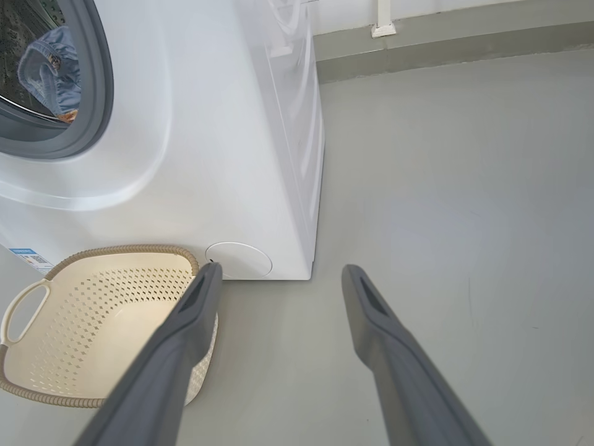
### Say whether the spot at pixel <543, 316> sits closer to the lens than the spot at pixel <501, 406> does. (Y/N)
N

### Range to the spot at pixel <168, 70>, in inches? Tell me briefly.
Estimated at 9.9 in.

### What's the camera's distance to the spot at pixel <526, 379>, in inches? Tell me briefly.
The spot at pixel <526, 379> sits about 13.9 in away.

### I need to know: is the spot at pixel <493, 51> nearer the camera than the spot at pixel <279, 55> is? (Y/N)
N

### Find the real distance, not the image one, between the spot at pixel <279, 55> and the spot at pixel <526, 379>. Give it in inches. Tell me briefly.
~17.7 in

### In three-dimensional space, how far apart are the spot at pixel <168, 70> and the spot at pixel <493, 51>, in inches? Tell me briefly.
Approximately 38.4 in.

